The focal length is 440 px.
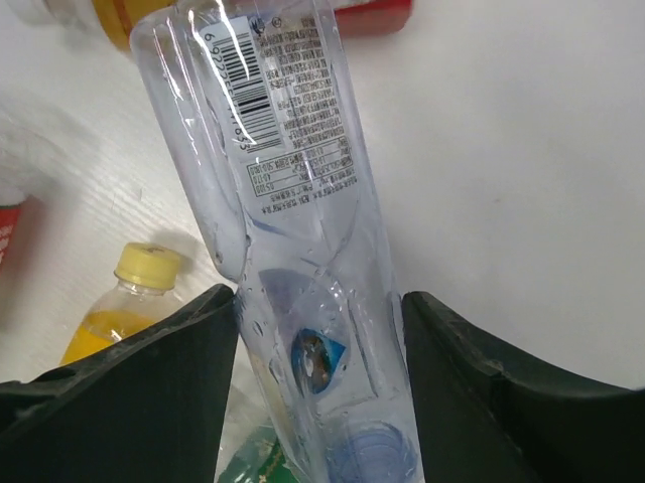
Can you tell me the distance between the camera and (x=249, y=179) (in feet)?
0.35

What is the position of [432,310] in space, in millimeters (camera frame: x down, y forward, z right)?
(18, 115, 29)

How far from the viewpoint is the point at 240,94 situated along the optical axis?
0.335 feet

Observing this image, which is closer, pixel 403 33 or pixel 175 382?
pixel 175 382

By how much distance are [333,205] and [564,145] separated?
0.662ft

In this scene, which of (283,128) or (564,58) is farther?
(564,58)

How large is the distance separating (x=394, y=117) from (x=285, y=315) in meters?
0.17

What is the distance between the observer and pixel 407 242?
0.26m

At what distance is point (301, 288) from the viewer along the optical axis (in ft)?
0.38

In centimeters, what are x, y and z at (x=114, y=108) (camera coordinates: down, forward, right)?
(-7.5, 24.3, -11.6)

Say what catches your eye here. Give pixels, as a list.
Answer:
- clear plastic bottle (292, 151)

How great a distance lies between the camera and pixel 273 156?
10.6 centimetres

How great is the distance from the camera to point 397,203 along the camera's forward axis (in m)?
0.26

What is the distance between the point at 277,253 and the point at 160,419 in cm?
5.4

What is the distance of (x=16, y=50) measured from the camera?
0.24 meters

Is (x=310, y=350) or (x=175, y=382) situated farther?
(x=310, y=350)

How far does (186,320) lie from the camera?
0.345ft

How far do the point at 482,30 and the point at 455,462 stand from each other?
0.775 ft
